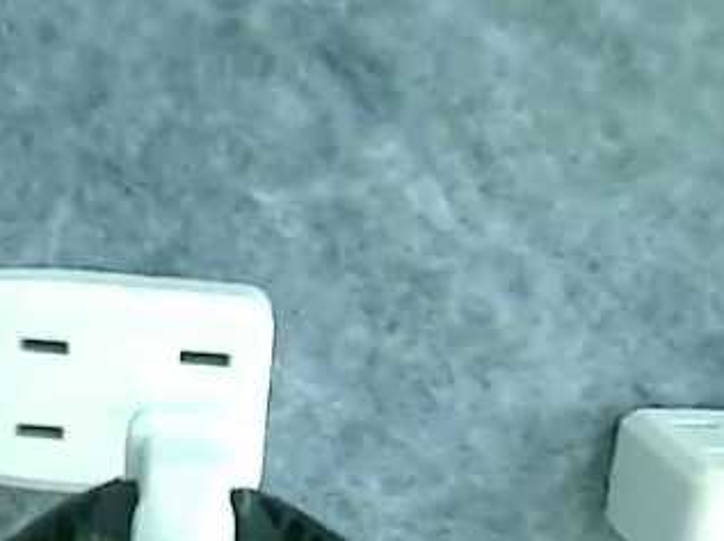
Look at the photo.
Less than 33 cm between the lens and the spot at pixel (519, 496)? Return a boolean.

true

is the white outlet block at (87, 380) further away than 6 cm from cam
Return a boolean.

true

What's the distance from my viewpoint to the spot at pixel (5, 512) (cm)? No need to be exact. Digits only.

16

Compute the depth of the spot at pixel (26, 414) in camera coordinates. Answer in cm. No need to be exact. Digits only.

14

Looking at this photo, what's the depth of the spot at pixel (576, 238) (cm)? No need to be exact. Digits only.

17

